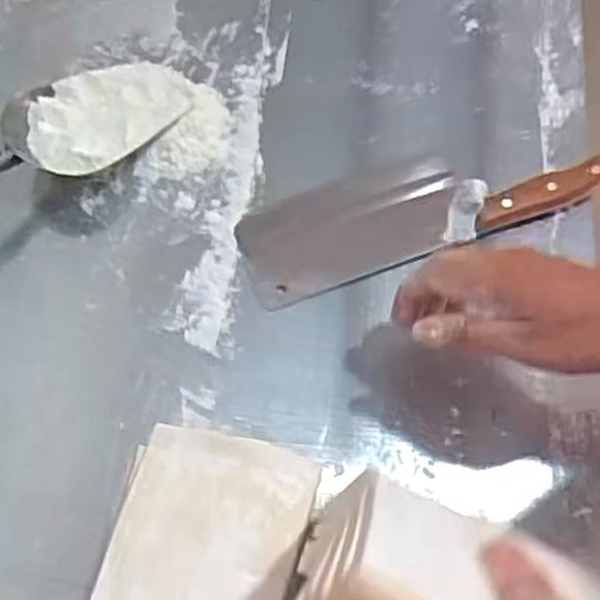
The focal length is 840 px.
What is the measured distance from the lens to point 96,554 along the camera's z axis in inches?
22.63

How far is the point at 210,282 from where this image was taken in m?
0.668

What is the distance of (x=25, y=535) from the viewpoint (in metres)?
0.577

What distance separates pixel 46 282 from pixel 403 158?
1.048 feet

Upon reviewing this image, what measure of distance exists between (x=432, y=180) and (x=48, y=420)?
1.206 feet

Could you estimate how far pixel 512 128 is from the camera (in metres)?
0.756

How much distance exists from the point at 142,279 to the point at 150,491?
0.613ft

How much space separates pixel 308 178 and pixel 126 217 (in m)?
0.155

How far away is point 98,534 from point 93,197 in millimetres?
280

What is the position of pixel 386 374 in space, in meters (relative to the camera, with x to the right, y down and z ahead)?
(0.065, 0.057, 0.644)

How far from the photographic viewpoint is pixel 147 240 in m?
0.680

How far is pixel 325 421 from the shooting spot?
2.038ft

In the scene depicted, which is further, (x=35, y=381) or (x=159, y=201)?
(x=159, y=201)

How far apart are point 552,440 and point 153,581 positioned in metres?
0.306

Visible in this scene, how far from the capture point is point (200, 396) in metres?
0.628

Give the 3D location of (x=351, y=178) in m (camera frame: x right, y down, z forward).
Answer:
(0.043, -0.102, 0.723)

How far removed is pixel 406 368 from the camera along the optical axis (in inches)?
25.38

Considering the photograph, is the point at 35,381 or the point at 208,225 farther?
the point at 208,225

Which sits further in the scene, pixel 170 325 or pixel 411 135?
pixel 411 135

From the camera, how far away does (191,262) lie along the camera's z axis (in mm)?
676

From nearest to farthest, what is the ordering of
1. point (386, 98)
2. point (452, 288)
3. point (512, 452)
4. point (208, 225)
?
point (452, 288) < point (512, 452) < point (208, 225) < point (386, 98)

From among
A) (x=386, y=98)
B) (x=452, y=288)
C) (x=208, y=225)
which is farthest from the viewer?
(x=386, y=98)

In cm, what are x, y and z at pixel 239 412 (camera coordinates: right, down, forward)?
(-4.6, 8.5, 62.5)
